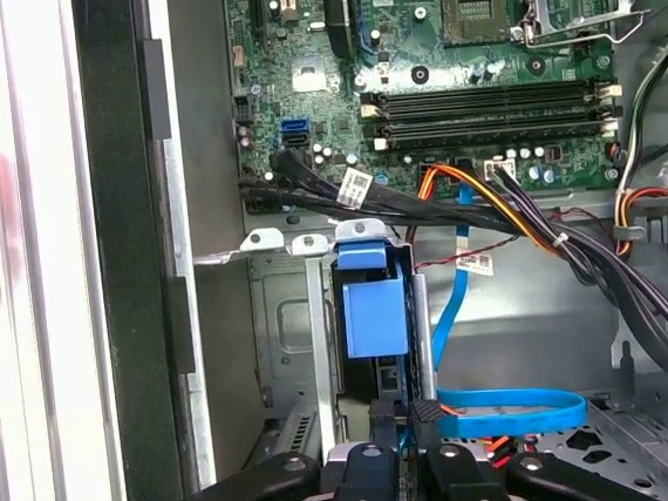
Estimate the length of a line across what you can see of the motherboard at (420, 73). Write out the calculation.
Real span ≈ 24.6 cm
Opposite edges: (231, 73), (613, 73)
Span in pixels = 613 − 231 = 382 px
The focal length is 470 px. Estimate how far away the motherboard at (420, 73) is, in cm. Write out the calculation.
Depth = focal length × real span / span in pixels = 470 × 24.6 / 382 = 30.3 cm
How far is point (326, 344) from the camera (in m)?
0.166
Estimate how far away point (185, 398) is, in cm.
15.1
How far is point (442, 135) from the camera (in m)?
0.276
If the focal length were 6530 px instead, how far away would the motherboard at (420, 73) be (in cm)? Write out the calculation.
Depth = focal length × real span / span in pixels = 6530 × 24.6 / 382 = 420.5 cm
